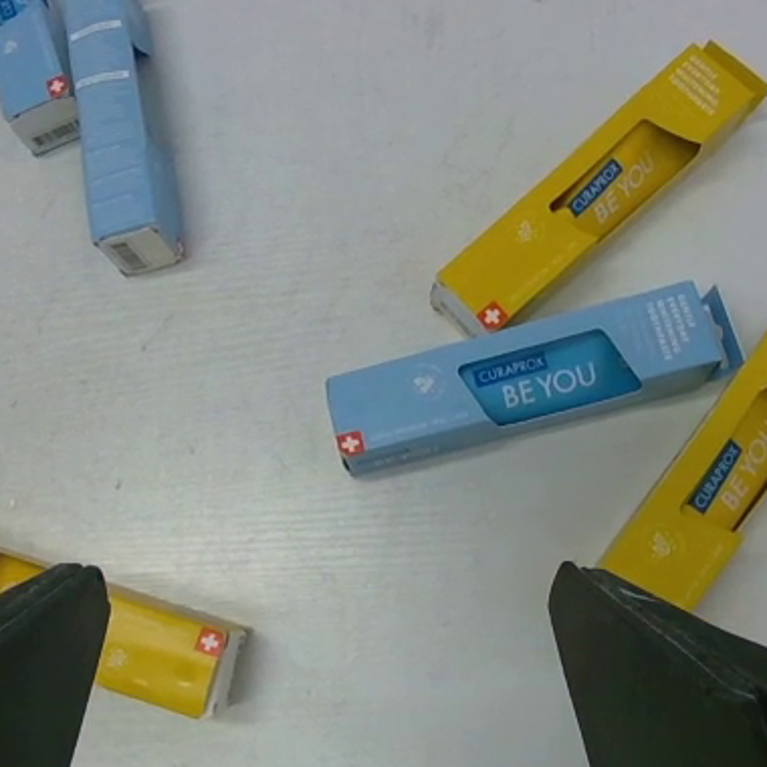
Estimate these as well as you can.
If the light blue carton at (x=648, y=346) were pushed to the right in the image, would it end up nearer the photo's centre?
No
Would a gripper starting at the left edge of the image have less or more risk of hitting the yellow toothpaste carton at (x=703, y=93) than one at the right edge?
Less
